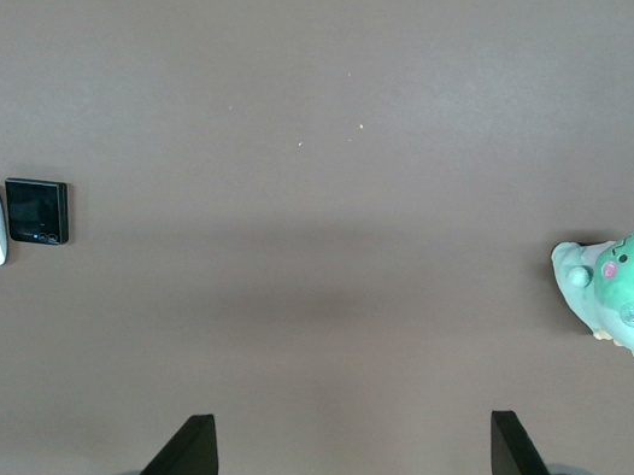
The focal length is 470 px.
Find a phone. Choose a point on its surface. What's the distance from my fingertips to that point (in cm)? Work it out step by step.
Where the fingertips would meet: at (354, 421), depth ~ 16.4 cm
Phone: at (36, 210), depth ~ 61.0 cm
Forward = object depth - fingertip depth = 61.0 - 16.4 = 44.6 cm
Right of the fingertips ~ -44.9 cm
Down from the fingertips ~ -11.4 cm
Straight-line distance = sqrt(forward**2 + right**2 + down**2) = sqrt(44.6**2 + (-44.9)**2 + (-11.4)**2) = 64.3 cm
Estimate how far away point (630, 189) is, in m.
0.580
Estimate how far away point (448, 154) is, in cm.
58.4
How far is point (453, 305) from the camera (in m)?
0.623
